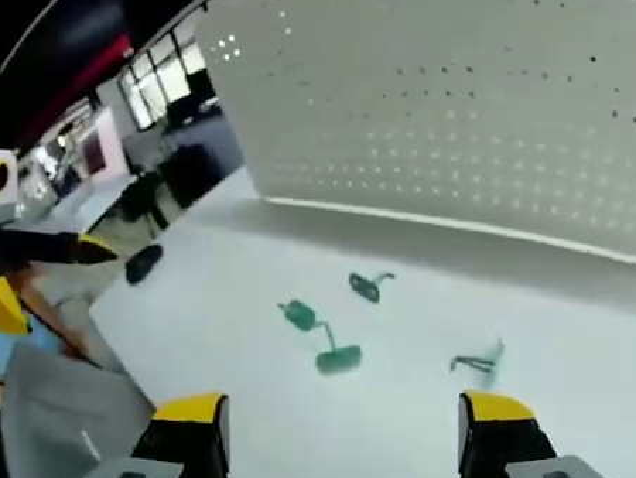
| camera-to-point <229, 265> distance (mm) | 449 |
| proximity winner point <517, 293> vs point <481, 34> | point <481, 34> |
| nearer to lens (point <301, 354> / point <410, 166>) | point <301, 354> |
| front-most of point <436, 38>, point <479, 191> | point <436, 38> |
| dist point <517, 293> to point <301, 354> (mm) | 235 |
